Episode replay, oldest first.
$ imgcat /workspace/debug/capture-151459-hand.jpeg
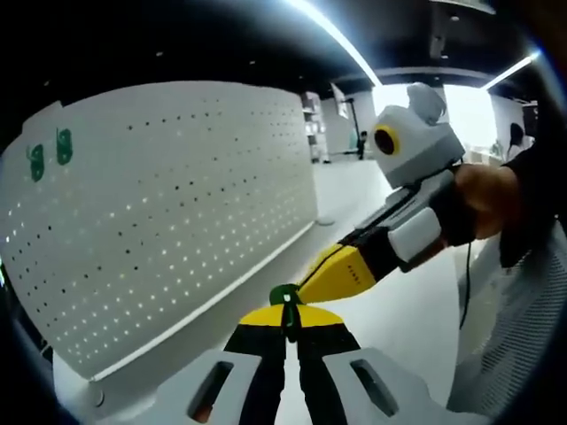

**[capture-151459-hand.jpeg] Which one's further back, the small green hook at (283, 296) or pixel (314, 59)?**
pixel (314, 59)

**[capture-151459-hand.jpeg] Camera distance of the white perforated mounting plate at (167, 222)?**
22.5 centimetres

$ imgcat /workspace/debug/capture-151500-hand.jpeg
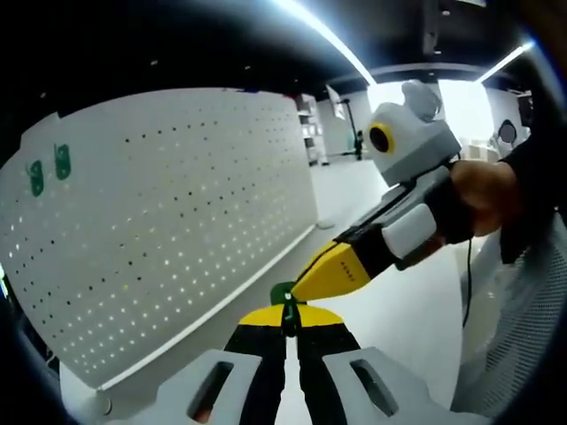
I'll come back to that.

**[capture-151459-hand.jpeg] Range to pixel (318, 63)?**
285.6 centimetres

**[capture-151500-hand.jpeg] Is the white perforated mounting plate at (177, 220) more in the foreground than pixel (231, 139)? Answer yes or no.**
yes

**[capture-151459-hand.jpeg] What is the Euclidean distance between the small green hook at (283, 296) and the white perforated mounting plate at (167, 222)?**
20.7 centimetres

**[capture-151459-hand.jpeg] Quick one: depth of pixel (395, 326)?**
18.3 centimetres

